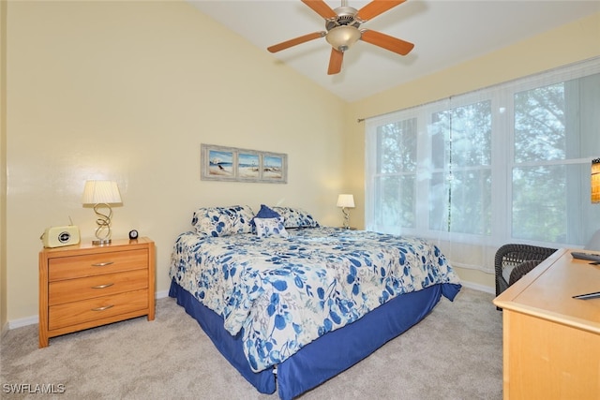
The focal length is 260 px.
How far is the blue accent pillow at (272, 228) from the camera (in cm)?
290.8
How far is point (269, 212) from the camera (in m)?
3.199
